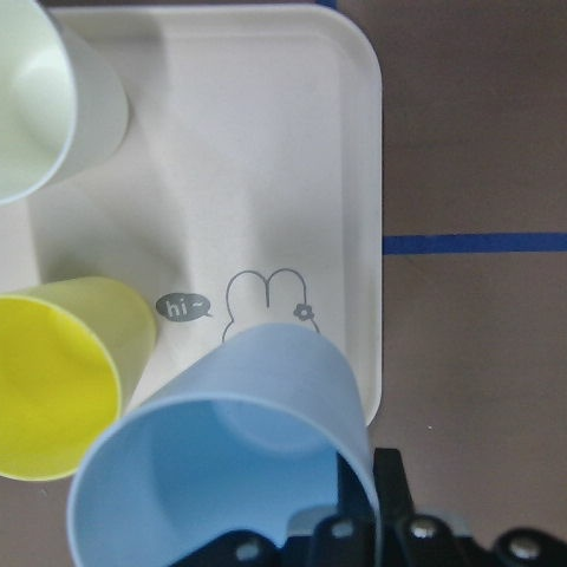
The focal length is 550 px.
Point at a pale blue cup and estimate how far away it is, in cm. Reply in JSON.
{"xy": [232, 448], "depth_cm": 20.5}
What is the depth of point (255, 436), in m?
0.21
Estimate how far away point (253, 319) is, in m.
0.29
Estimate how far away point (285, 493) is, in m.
0.20
